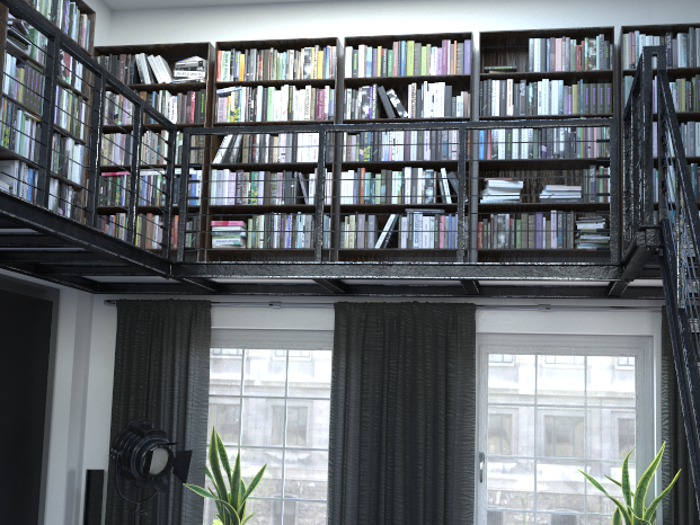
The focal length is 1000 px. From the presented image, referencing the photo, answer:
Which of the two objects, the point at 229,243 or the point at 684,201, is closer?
the point at 684,201

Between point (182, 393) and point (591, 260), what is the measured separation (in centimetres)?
285

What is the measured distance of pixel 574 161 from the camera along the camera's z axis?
6365 mm

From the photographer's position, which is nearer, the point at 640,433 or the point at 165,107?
the point at 640,433

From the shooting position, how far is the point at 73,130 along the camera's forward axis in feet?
20.2

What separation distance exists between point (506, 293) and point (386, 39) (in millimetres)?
1879

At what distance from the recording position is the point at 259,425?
6.87 metres

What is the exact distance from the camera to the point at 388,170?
258 inches

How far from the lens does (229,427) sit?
6907 mm

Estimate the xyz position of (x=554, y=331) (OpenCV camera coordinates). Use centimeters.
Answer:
(132, 45, 646)

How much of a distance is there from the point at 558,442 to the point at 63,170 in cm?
357

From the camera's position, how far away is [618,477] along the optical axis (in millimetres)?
6388

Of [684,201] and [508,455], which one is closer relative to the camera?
[684,201]

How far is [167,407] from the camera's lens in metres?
6.72

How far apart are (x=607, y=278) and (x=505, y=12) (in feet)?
7.41

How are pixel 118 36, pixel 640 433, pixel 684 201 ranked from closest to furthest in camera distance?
pixel 684 201 < pixel 640 433 < pixel 118 36

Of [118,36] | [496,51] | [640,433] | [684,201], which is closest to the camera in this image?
[684,201]

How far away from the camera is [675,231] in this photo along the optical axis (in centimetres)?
401

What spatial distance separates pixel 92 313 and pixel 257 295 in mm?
1209

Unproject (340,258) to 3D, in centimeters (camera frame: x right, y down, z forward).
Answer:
(-6, -3, 659)

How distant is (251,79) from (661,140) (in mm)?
3201

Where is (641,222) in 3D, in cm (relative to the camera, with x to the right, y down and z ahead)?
(132, -18, 453)

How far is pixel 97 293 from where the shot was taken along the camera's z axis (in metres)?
7.04
